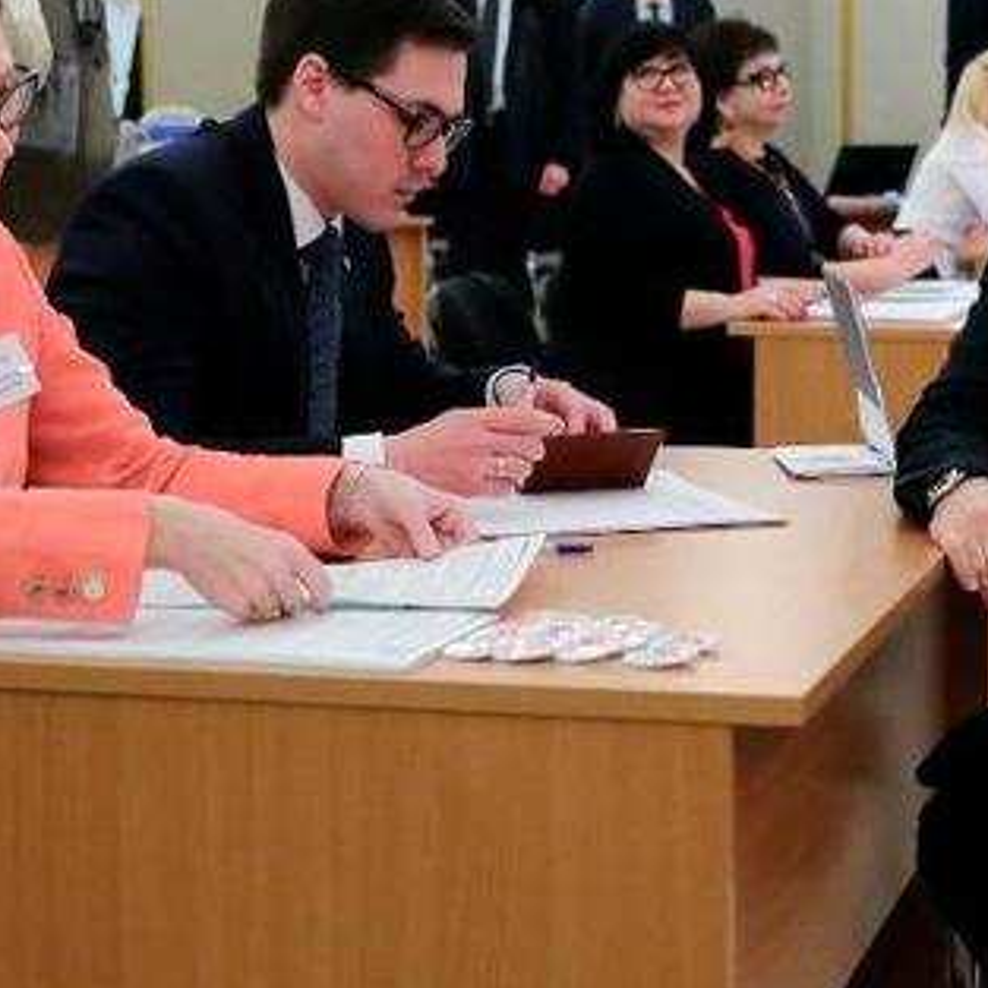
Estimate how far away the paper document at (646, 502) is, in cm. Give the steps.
Edges: (477, 528), (774, 512)
True size ≈ 28.5 cm
Apparent size = √((774 - 477)² + (528 - 512)²) = 297 px
Focal length ≈ 2780 px
Depth = focal length · true size / apparent size = 2780 · 28.5 / 297 = 266.8 cm
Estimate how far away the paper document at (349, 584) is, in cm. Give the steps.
Edges: (138, 605), (534, 566)
True size ≈ 31.7 cm
Apparent size = √((534 - 138)² + (605 - 566)²) = 398 px
Depth = focal length · true size / apparent size = 2780 · 31.7 / 398 = 221.4 cm
